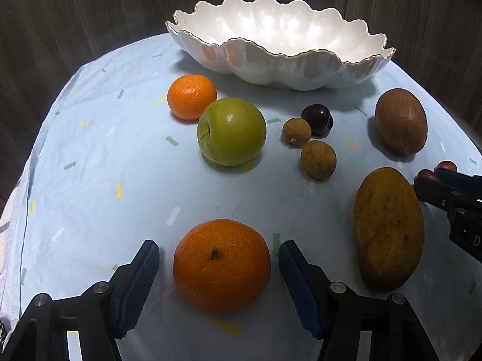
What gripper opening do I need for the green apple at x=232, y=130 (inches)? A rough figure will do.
About 2in
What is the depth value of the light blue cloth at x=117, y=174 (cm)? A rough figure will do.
About 16cm
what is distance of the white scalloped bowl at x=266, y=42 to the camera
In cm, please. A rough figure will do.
About 29cm
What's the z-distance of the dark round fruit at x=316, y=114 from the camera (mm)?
About 157mm
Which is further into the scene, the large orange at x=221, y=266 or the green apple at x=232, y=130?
The green apple
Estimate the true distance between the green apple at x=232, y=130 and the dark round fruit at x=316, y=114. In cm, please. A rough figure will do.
About 8cm
